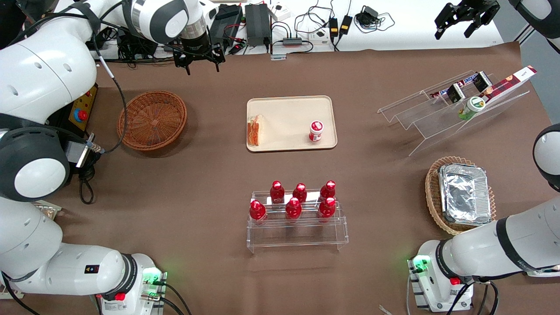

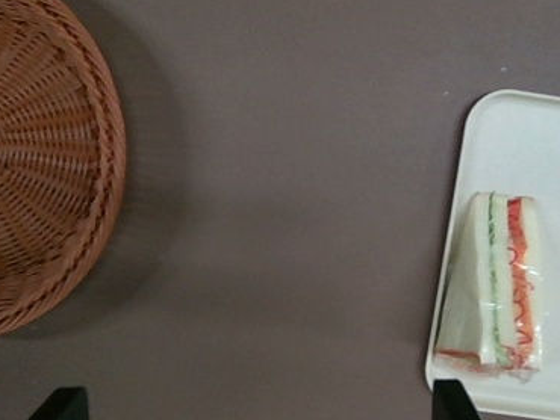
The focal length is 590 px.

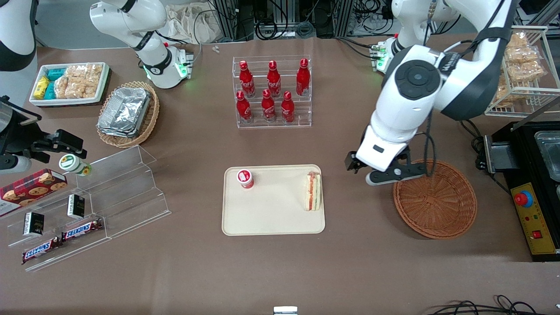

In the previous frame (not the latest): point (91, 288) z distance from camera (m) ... 0.516
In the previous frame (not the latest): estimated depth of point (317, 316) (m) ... 0.495
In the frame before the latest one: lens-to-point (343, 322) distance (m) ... 0.493
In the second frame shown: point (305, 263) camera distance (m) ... 0.491
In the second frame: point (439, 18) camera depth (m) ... 0.455
